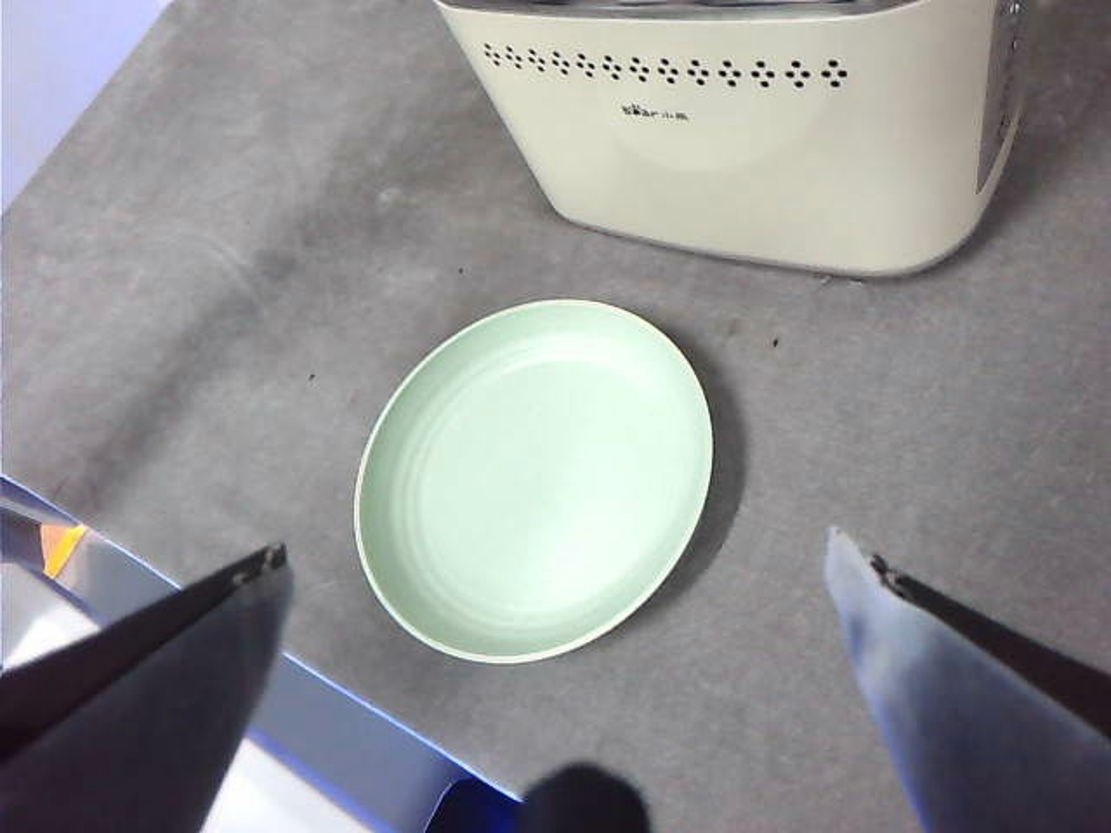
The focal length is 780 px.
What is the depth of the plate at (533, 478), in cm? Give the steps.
Actual size ≈ 19.7 cm
Edge pixels: (411, 634), (656, 328)
Size in the image = √((656 - 411)² + (634 - 328)²) = 392 px
Depth = focal length · actual size / size in the image = 780 · 19.7 / 392 = 39.2 cm
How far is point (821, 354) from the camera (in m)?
0.396
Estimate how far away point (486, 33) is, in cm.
34.8
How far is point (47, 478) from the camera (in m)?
0.568
